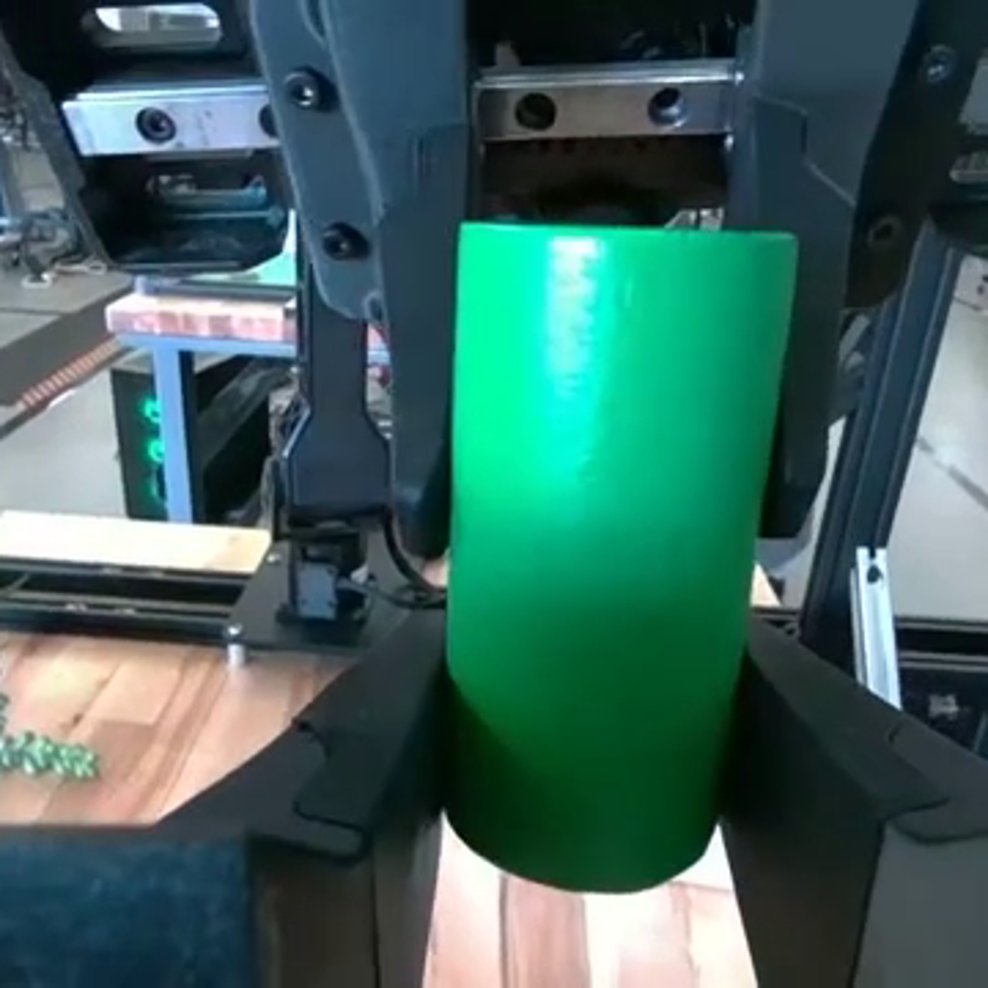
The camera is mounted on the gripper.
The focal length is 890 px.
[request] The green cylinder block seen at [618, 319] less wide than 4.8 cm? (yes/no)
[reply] Yes.
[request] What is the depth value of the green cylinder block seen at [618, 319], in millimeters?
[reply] Approximately 72 mm.
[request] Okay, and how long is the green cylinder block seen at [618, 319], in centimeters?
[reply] Approximately 6.0 cm.
